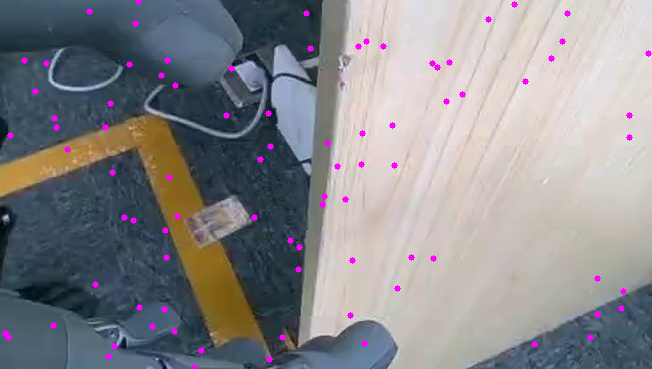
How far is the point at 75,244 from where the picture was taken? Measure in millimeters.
747mm
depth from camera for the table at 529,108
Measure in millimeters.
291mm
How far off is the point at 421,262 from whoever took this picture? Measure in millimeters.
381mm
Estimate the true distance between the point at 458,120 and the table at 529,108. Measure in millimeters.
47mm
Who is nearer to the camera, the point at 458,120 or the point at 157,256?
The point at 458,120
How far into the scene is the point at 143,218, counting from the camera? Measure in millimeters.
780mm
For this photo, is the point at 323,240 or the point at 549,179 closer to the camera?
The point at 323,240
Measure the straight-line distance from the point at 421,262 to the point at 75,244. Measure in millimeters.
545mm
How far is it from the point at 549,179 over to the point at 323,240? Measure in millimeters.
167mm
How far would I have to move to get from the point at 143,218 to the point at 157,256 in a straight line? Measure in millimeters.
63mm
